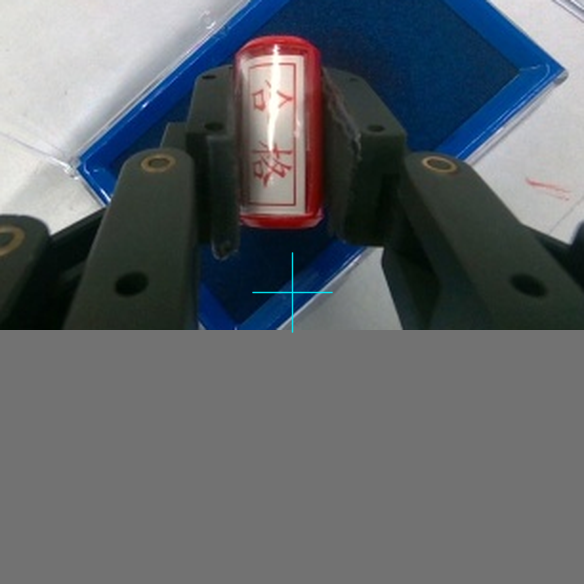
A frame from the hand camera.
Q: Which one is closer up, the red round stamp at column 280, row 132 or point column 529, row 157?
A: the red round stamp at column 280, row 132
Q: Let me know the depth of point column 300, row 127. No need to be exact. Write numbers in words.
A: ten centimetres
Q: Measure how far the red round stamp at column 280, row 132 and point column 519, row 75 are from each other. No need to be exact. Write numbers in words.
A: eight centimetres
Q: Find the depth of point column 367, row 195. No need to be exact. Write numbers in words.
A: nine centimetres
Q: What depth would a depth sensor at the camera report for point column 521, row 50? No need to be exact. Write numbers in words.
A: thirteen centimetres
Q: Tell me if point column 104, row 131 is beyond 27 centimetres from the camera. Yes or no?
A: no
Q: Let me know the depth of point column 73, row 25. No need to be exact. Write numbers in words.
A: fifteen centimetres
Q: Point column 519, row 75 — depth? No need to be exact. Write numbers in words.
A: thirteen centimetres
